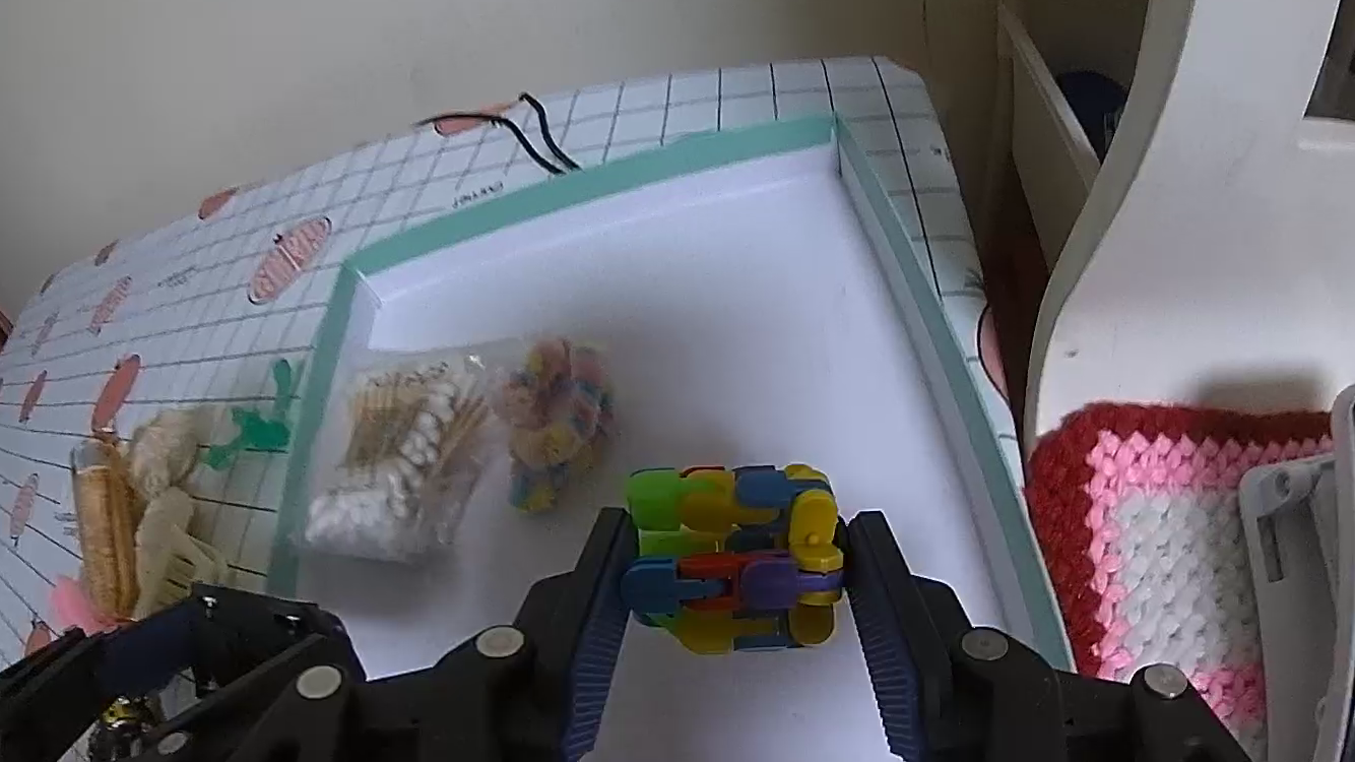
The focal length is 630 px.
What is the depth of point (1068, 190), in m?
0.262
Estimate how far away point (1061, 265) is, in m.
0.155
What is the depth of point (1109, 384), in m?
0.172
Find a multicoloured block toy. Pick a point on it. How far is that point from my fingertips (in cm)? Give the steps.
Where the fingertips would meet: pixel (738, 531), depth ≈ 12.9 cm
Multicoloured block toy: pixel (736, 564), depth ≈ 10.4 cm
Forward = object depth − fingertip depth = 10.4 − 12.9 = -2.5 cm
Right of the fingertips ≈ -0.1 cm
Down from the fingertips ≈ -0.1 cm
Distance = √(forward² + right² + down²) = √((-2.5)² + (-0.1)² + (-0.1)²) = 2.5 cm
